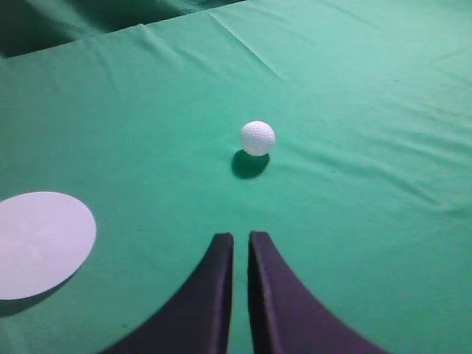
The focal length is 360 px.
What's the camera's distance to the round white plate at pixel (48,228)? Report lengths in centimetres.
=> About 35 cm
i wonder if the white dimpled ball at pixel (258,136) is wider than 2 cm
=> Yes
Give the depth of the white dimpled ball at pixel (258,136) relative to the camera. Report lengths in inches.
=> About 15 in
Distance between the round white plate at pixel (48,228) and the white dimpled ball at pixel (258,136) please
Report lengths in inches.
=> About 9 in
